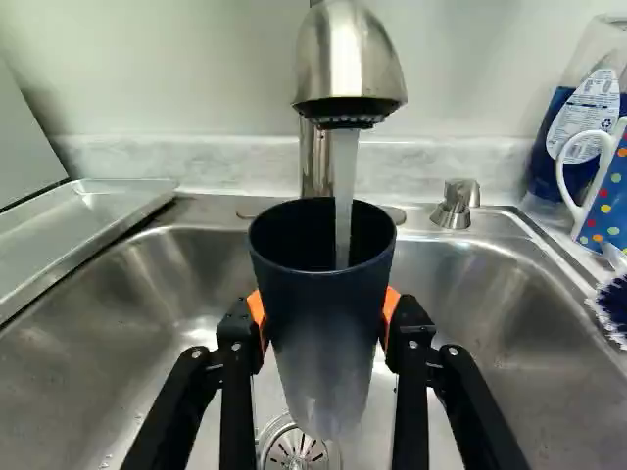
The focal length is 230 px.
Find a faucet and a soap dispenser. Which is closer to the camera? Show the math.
Faucet: pixel (350, 59), depth ≈ 8.8 cm
Soap dispenser: pixel (457, 204), depth ≈ 32.0 cm
Depths: 8.8 < 32.0
Closer to the camera: faucet
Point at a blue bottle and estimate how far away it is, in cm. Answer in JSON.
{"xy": [577, 128], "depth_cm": 27.9}
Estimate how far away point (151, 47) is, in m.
0.347
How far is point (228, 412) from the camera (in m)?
0.093
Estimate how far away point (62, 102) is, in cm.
40.7
